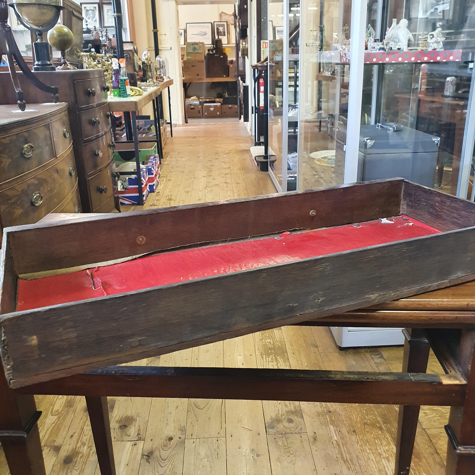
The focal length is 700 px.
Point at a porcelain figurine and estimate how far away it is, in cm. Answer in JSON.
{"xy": [403, 35], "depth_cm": 301.7}
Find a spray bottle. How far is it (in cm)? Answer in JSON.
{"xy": [116, 78], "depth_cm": 488.7}
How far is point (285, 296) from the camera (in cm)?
176.5
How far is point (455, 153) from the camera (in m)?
3.24
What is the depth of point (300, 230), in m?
2.19
